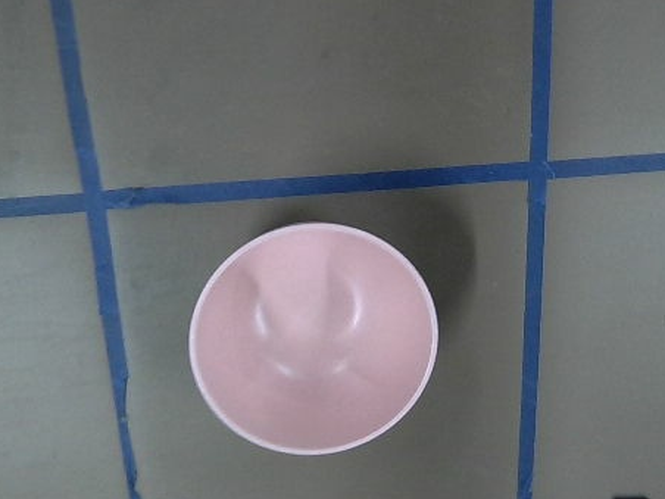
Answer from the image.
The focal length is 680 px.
Operator: In three-dimensional space, how far apart are the spot at (52, 448) and the spot at (246, 220)?
Robot: About 175 millimetres.
Operator: Please estimate how far the spot at (489, 412) lies from the spot at (570, 448).
Robot: About 60 millimetres.
Operator: I'd like the distance from the camera to the spot at (489, 412).
Robot: About 409 millimetres.
Operator: Not the pixel distance, the real one: how far is the spot at (396, 215) from the spot at (311, 37)?
Robot: About 102 millimetres.
Operator: Give me the range from the camera to the spot at (570, 448).
Robot: About 420 millimetres.
Operator: Does the spot at (556, 303) fall at a range of less than 800 millimetres from the camera?
Robot: Yes.
Operator: From the camera, how far is the spot at (246, 220)?
Robot: About 366 millimetres.
